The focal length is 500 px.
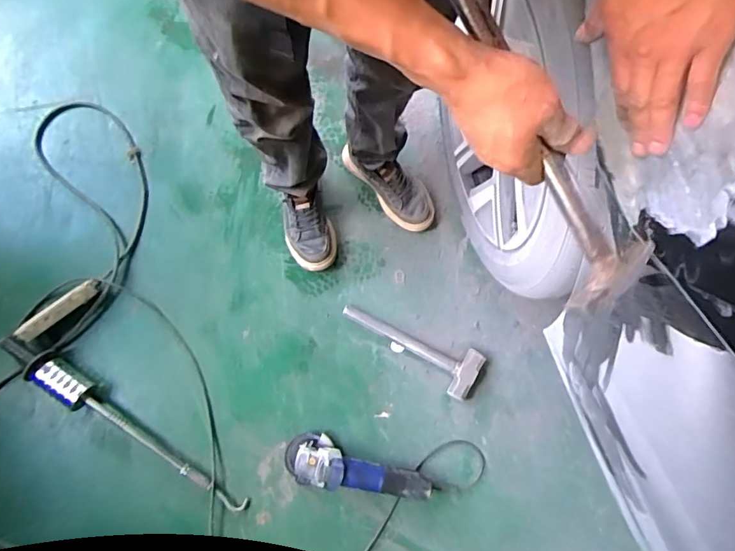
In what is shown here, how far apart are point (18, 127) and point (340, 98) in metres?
0.76

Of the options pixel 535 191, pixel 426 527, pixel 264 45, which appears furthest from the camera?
pixel 426 527

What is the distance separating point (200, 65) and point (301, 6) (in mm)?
1054

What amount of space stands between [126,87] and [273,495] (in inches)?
39.41

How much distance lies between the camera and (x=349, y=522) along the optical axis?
39.69 inches

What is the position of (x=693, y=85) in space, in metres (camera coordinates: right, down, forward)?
(0.235, -0.137, 0.355)

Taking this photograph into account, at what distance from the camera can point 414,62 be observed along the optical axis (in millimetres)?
325

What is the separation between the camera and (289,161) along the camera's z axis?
36.08 inches

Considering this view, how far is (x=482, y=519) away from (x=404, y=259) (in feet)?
1.87

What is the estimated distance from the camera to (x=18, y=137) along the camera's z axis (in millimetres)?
1152

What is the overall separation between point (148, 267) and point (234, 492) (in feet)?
1.68

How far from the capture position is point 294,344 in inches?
42.65

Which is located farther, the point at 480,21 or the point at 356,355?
the point at 356,355

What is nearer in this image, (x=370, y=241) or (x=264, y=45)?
(x=264, y=45)

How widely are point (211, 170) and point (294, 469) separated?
0.70 meters

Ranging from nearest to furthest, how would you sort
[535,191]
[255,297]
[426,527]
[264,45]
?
1. [264,45]
2. [535,191]
3. [426,527]
4. [255,297]

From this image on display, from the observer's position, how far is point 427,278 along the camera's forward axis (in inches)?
44.69

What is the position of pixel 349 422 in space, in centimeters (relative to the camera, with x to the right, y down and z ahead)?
(-3.9, 31.0, 105.0)

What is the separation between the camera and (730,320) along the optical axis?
0.40 m

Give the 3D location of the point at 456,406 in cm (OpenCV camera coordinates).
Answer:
(19.0, 27.9, 106.2)

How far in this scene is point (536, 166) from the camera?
1.252ft

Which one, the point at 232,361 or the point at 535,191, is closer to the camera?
the point at 535,191

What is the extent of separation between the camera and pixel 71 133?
1173mm
